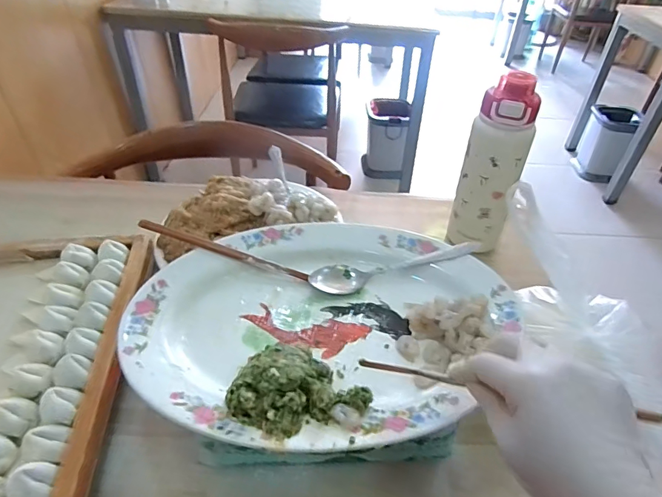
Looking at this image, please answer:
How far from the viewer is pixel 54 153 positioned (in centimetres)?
135.6

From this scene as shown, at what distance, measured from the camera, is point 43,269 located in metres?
0.557

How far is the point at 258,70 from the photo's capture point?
227.6 cm

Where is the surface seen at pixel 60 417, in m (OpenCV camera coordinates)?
(-0.235, 0.147, 0.398)

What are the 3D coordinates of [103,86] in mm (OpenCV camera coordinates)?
(-880, -628, 1720)

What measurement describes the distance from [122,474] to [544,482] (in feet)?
1.153

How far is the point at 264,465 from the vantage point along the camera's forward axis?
15.85 inches

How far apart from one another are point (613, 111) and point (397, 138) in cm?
117.2

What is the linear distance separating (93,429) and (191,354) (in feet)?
0.354

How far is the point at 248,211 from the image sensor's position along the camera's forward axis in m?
0.537

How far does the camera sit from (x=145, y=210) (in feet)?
2.484

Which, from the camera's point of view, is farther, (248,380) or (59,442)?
(59,442)

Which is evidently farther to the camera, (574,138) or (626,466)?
(574,138)

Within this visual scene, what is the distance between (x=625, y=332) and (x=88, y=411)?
49.2 cm

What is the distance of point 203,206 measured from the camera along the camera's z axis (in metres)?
0.551

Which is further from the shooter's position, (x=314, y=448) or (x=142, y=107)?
(x=142, y=107)

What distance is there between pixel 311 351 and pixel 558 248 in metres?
0.269

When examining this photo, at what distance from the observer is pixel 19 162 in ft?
4.099

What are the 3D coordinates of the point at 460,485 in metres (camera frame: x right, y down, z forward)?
(0.114, 0.206, 0.381)

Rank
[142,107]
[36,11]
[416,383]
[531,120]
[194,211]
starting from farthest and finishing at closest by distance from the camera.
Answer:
[142,107] → [36,11] → [194,211] → [531,120] → [416,383]

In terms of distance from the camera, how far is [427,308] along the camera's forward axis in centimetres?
39.6

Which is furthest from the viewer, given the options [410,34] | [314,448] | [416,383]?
[410,34]

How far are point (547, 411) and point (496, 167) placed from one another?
0.345 meters
